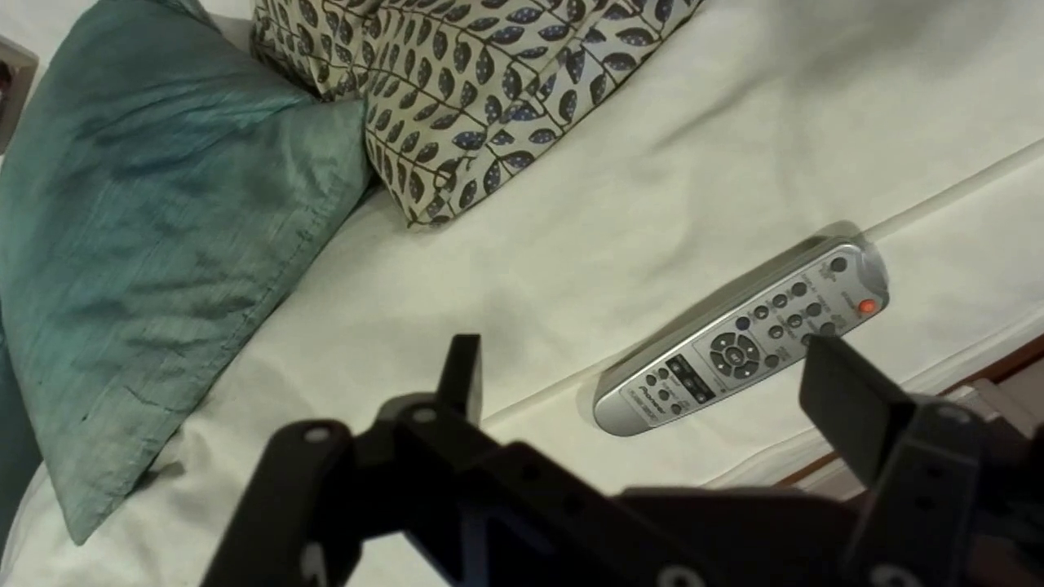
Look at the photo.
how wide the silver-grey remote control at pixel 820,290 is? A rough figure will do.
Answer:
About 46 mm.
Looking at this picture, how long is the silver-grey remote control at pixel 820,290? A rough figure will do.
Answer:
It's 168 mm long.
I want to know how far the silver-grey remote control at pixel 820,290 is from the camera. A rough figure will do.
Answer:
Roughly 296 mm.
